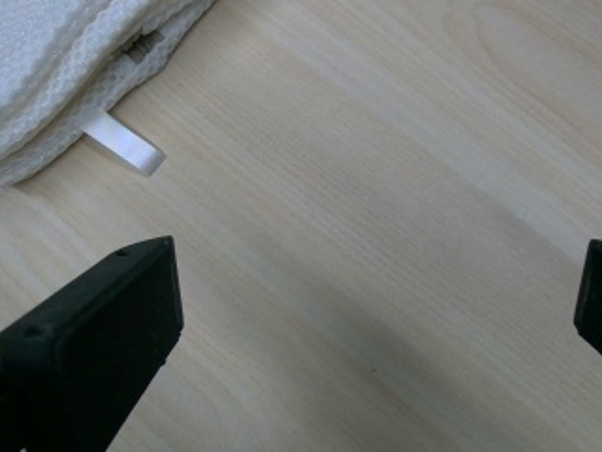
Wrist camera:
1. how wide would u say the tag is
0.012 meters
2. Next: overall length of the tag.
A. 0.030 meters
B. 0.053 meters
A
3. Depth estimate for the tag, please.
A. 0.322 meters
B. 0.077 meters
C. 0.158 meters
C
